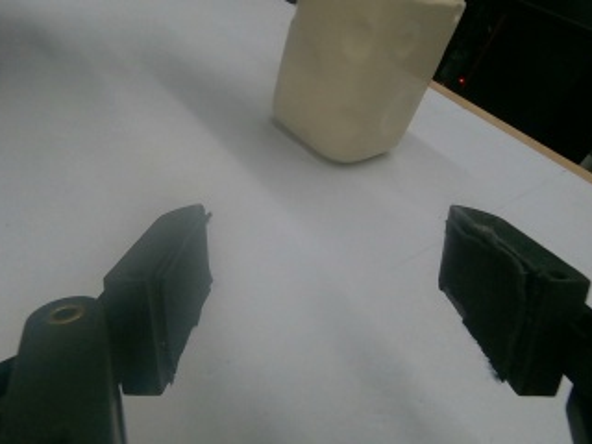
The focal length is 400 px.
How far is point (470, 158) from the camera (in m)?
0.341
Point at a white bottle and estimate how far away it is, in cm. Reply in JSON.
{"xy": [367, 45], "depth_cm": 21.5}
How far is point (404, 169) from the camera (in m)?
0.293
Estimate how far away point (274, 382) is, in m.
0.143
